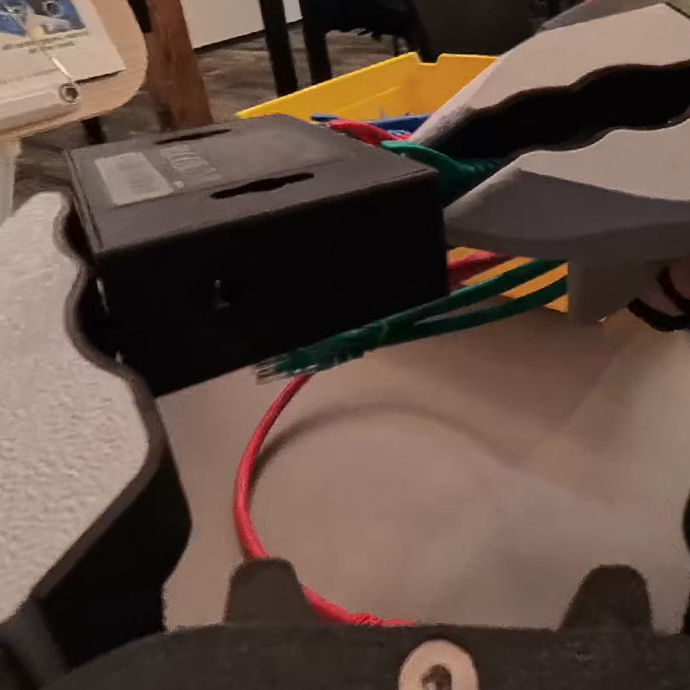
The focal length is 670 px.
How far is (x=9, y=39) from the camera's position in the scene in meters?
0.41

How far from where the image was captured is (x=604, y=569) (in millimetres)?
63

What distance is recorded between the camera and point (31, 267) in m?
0.10

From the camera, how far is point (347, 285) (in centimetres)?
10.8

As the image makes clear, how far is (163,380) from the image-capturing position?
0.10 m

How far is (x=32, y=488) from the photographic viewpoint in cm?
7.6

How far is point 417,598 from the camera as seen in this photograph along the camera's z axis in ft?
0.87

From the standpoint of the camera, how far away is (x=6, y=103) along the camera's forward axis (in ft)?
1.30

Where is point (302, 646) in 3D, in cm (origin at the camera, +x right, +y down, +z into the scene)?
(-0.2, 2.2, 5.8)

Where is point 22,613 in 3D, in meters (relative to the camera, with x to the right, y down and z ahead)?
(-0.026, 0.021, 0.067)

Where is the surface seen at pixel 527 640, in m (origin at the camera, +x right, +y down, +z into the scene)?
(0.015, 0.022, 0.056)

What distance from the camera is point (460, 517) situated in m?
0.29
